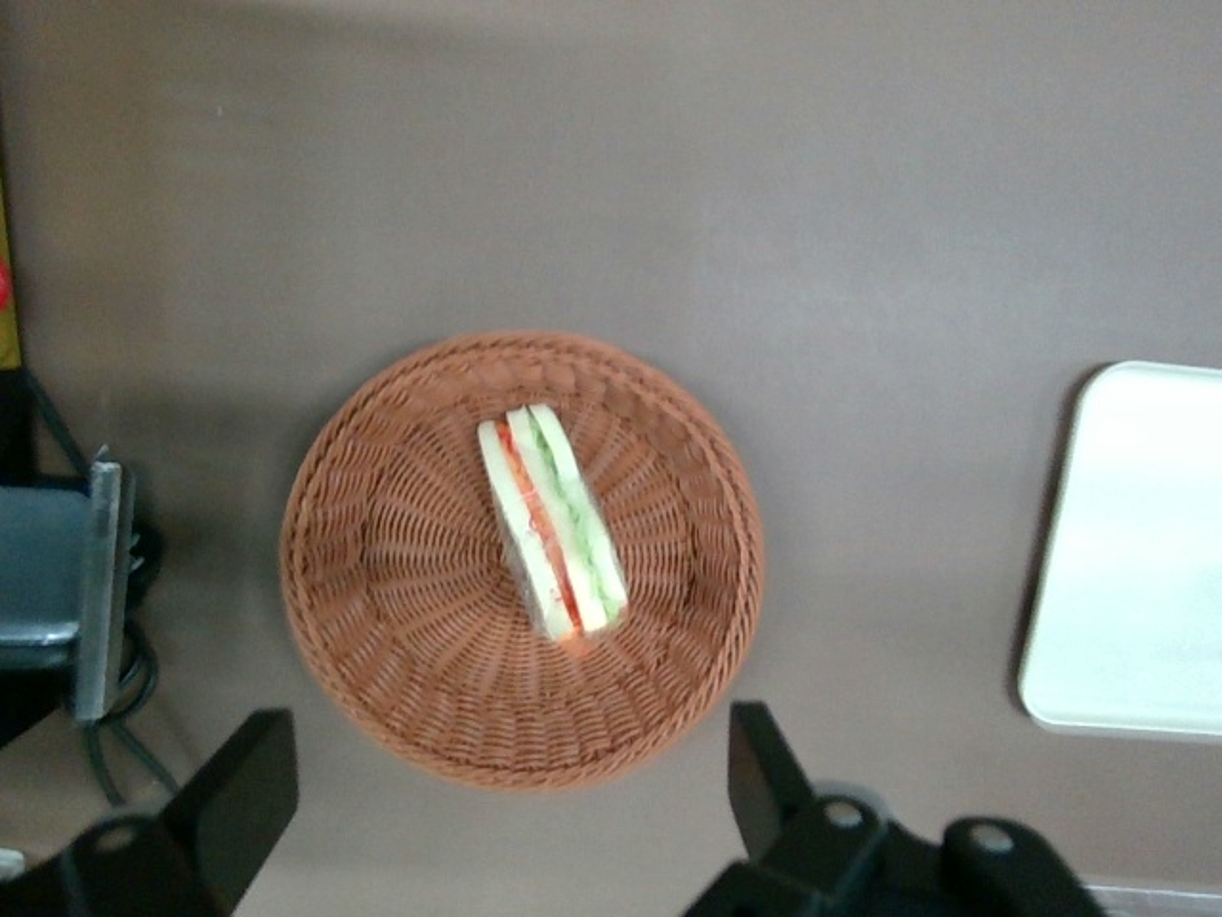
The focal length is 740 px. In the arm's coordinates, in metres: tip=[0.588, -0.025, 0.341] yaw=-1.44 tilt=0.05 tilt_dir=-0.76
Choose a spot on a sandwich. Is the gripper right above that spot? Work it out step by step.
Sandwich: pixel (552, 520)
Spot straight below the gripper: (575, 501)
Offset right in the image ≈ -0.012 m
Offset up in the image ≈ -0.010 m
Image right, in the arm's axes = (cos(yaw), sin(yaw)) = (cos(-1.44), sin(-1.44)) = (0.130, -0.991)
Image up, in the arm's axes = (-sin(yaw), cos(yaw)) = (0.991, 0.130)
Move = offset right × image right + offset up × image up = -0.012 × (0.130, -0.991) + (-0.010) × (0.991, 0.130) = (-0.011, 0.011) m
New position = tip + move = (0.588, -0.025) + (-0.011, 0.011) = (0.577, -0.014) m
Length of the move = √((-0.011)² + 0.011²) = 0.016 m
Lined up (within 0.02 m)? 0.016 < 0.02, so yes
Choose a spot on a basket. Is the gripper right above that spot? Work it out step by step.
Basket: pixel (384, 575)
Spot straight below the gripper: (575, 501)
Offset right in the image ≈ -0.128 m
Offset up in the image ≈ -0.062 m
Image right, in the arm's axes = (cos(yaw), sin(yaw)) = (cos(-1.44), sin(-1.44)) = (0.130, -0.991)
Image up, in the arm's axes = (-sin(yaw), cos(yaw)) = (0.991, 0.130)
Move = offset right × image right + offset up × image up = -0.128 × (0.130, -0.991) + (-0.062) × (0.991, 0.130) = (-0.078, 0.119) m
New position = tip + move = (0.588, -0.025) + (-0.078, 0.119) = (0.510, 0.094) m
Length of the move = √((-0.078)² + 0.119²) = 0.142 m
Lined up (within 0.02 m)? 0.142 ≥ 0.02, so no
